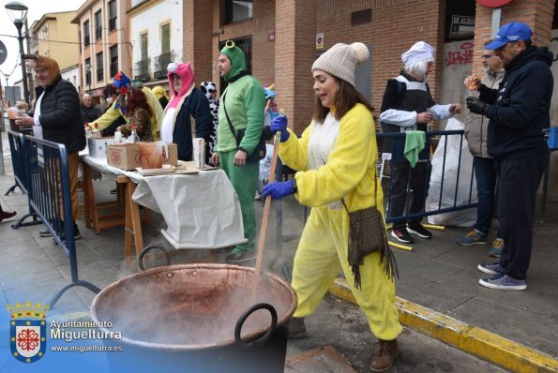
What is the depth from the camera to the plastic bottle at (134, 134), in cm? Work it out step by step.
Edge pixels: (131, 124), (135, 142)
True size across the view ~ 21.3 cm
Apparent size = sqrt((135 - 131)**2 + (142 - 124)**2) = 18 px
Focal length ~ 440 px
Distance from the camera = focal length * true size / apparent size = 440 * 21.3 / 18 = 520.7 cm
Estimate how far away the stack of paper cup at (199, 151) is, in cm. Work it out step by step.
Edge pixels: (198, 137), (199, 168)
True size across the view ~ 29.1 cm
Apparent size = sqrt((199 - 198)**2 + (168 - 137)**2) = 31 px
Distance from the camera = focal length * true size / apparent size = 440 * 29.1 / 31 = 413.0 cm
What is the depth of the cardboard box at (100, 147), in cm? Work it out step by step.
Edge pixels: (87, 142), (114, 142)
True size across the view ~ 31.5 cm
Apparent size = 114 - 87 = 27 px
Distance from the camera = focal length * true size / apparent size = 440 * 31.5 / 27 = 513.3 cm
